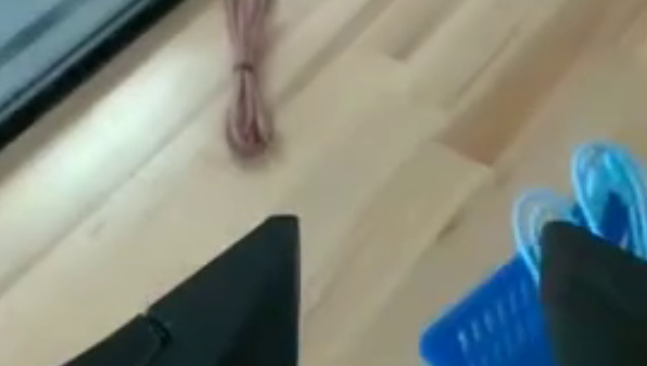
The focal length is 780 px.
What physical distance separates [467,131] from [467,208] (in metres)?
0.06

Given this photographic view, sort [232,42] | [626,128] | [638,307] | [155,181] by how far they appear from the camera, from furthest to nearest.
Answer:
1. [232,42]
2. [155,181]
3. [626,128]
4. [638,307]

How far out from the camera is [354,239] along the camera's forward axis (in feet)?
1.41

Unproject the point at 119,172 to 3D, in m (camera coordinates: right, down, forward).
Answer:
(-0.128, -0.007, 0.493)

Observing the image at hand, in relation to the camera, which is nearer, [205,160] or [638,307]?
[638,307]

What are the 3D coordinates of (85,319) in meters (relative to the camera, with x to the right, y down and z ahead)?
(-0.129, 0.073, 0.431)

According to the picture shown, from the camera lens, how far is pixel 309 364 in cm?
39.0

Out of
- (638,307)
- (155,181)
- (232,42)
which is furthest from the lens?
(232,42)

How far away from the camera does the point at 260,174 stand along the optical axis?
47.0 centimetres

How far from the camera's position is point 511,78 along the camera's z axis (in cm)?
48.0

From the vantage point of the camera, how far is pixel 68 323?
430 mm

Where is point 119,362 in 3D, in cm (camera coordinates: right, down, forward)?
(-1.7, 1.5, 6.7)

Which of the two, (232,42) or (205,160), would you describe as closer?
(205,160)

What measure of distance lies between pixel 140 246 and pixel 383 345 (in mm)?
155

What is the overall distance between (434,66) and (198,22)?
0.600 ft

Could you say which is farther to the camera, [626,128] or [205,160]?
[205,160]

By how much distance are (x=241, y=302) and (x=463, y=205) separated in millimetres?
361

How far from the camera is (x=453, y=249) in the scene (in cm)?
41.3

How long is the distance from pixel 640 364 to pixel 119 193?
435mm

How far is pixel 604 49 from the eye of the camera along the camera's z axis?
0.48 m

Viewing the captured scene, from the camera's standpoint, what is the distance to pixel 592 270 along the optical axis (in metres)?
0.09

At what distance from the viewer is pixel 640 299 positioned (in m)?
0.08

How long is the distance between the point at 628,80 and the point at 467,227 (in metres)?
0.14
